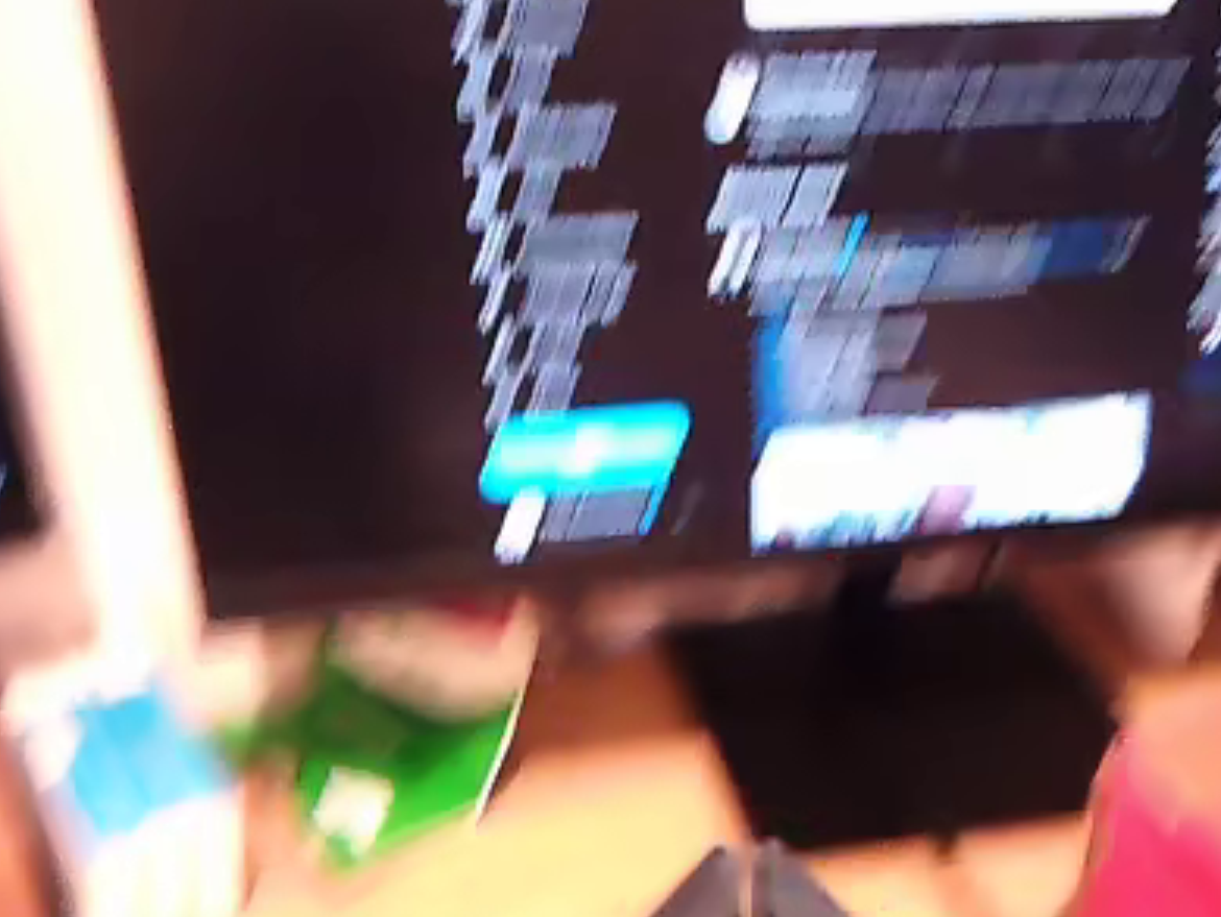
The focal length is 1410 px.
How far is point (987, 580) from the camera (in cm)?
72.7
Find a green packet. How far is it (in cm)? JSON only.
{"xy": [386, 771], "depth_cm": 57.2}
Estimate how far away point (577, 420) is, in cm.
46.9
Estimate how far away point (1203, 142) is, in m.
0.48
